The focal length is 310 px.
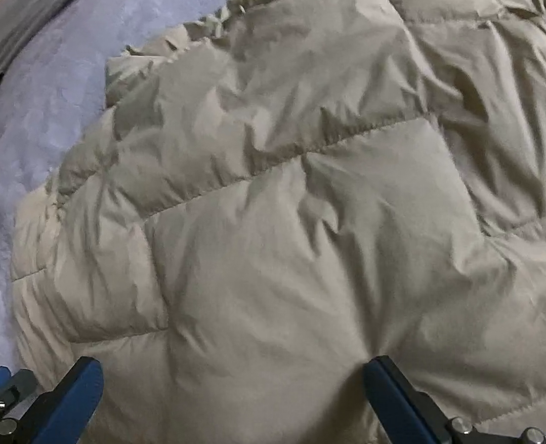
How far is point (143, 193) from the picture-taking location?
0.138 metres

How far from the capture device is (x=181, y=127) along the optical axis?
0.133 m

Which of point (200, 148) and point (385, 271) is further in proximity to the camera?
point (200, 148)

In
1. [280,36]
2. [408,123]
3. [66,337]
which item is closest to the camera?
[408,123]

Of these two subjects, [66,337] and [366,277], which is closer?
[366,277]

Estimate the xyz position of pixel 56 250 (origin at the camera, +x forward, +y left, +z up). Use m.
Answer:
(0.171, 0.144, -0.015)

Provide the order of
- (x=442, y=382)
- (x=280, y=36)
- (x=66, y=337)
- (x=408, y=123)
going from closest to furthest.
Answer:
(x=442, y=382) < (x=408, y=123) < (x=280, y=36) < (x=66, y=337)

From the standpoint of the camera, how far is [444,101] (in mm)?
106

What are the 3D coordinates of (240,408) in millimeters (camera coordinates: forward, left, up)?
(102, 11, -70)

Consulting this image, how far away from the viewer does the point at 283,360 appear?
10.1 centimetres

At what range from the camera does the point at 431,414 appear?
0.208 ft

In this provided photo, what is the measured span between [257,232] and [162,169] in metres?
0.055

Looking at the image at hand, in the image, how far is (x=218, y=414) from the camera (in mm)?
104

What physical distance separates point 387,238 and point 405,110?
5.2 centimetres

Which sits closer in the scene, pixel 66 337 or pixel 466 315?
pixel 466 315

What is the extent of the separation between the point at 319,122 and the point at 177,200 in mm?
69

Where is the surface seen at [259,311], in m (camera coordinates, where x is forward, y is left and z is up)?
(0.108, 0.005, -0.032)

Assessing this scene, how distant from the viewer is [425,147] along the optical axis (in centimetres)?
10.6

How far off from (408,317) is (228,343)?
0.066 m

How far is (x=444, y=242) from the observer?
9.6 centimetres

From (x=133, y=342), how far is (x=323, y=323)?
0.300 ft

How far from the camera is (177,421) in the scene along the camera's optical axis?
0.364ft

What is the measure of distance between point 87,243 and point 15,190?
0.307m
